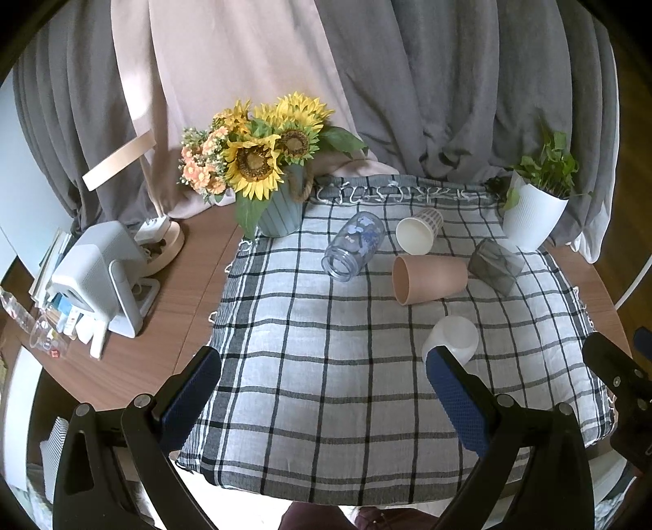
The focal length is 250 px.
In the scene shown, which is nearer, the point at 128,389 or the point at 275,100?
the point at 128,389

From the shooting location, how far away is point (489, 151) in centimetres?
42.5

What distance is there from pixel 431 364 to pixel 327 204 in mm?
516

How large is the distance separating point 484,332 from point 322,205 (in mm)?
436

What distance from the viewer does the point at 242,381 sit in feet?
1.03

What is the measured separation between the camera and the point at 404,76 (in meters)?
0.34

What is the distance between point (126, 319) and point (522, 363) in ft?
2.25

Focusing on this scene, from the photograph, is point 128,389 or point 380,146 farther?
point 380,146

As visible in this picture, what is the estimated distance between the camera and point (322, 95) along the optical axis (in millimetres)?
408

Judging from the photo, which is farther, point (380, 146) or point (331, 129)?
point (380, 146)

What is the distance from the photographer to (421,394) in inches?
11.03

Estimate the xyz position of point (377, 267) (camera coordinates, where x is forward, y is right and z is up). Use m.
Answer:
(0.432, 0.096, 0.017)

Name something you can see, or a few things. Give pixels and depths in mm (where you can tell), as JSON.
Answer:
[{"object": "pink cup", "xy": [429, 278], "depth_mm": 330}, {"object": "patterned paper cup", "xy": [420, 230], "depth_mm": 404}, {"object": "sunflower vase", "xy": [281, 213], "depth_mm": 460}, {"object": "frosted white cup", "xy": [450, 340], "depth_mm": 259}, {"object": "white plant pot", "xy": [533, 219], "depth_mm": 360}, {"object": "clear printed glass", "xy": [354, 246]}]

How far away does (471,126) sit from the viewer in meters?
0.37

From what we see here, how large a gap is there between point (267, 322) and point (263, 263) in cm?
13.3

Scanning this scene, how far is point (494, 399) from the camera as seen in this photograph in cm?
6.2

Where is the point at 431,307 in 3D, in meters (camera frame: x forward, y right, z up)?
(0.363, 0.170, -0.048)

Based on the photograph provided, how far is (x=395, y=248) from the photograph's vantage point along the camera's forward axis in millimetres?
459
